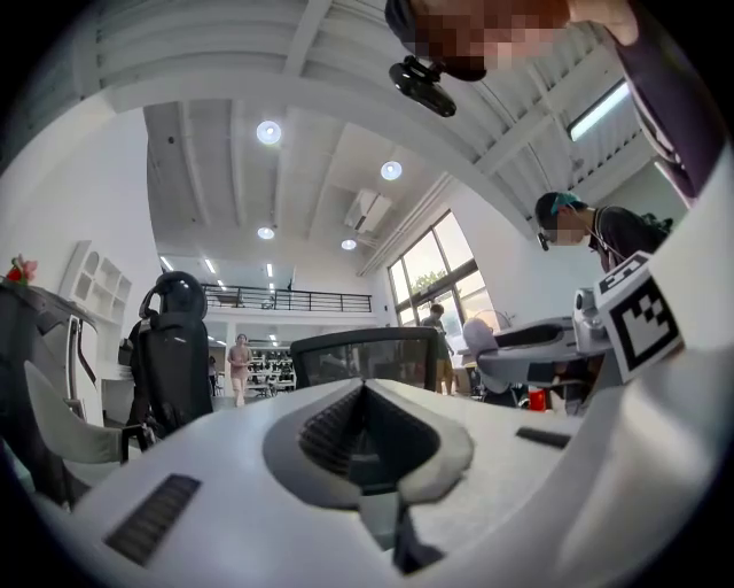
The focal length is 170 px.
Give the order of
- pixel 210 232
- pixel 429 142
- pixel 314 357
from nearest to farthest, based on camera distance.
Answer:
pixel 314 357 → pixel 429 142 → pixel 210 232

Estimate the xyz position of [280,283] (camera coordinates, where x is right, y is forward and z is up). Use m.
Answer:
(-3.028, 5.819, 0.378)

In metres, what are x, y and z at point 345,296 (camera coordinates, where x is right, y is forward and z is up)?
(-0.744, 6.596, -0.125)

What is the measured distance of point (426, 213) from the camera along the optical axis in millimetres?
4513

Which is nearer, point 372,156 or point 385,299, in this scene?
point 372,156

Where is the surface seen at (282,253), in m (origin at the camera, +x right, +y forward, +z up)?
(-2.909, 5.691, 1.429)

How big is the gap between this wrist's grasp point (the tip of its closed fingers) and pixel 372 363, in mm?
428

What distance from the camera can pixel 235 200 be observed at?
4.087 meters

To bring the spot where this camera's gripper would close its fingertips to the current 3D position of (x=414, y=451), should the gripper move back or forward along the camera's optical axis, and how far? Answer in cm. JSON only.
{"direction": "back", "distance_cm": 5.4}

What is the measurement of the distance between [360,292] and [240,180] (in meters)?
5.557

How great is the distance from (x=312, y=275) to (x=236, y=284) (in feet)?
8.841

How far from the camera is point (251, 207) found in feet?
15.150

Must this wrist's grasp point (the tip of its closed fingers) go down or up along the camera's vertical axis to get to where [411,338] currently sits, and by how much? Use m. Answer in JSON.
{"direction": "down", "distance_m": 0.083}

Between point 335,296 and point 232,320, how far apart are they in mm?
3573

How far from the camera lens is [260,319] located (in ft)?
16.098

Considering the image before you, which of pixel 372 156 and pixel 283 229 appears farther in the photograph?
pixel 283 229

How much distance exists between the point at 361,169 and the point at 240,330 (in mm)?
6020

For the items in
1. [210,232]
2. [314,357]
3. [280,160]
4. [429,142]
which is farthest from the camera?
[210,232]

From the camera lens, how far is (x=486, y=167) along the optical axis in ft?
4.353

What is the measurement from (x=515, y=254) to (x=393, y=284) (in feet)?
14.153

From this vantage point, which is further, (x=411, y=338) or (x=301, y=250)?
(x=301, y=250)

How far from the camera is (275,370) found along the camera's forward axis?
4.614 metres

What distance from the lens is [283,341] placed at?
5.417 meters

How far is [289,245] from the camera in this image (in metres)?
5.811

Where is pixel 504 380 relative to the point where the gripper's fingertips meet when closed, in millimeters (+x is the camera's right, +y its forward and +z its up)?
(121, 15, -27)

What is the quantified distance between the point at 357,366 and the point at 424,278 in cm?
498.8

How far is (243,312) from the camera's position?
4675mm
